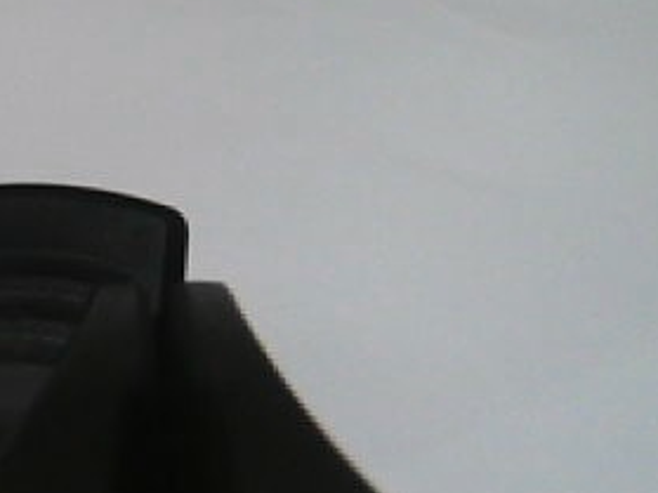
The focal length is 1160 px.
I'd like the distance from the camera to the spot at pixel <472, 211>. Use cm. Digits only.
20.9
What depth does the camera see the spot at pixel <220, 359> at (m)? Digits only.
0.101
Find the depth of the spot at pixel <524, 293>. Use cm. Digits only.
20.6
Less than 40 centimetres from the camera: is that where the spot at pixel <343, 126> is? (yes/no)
Yes
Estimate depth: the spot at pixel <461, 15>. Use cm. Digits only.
22.2
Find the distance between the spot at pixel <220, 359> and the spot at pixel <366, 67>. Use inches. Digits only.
4.9
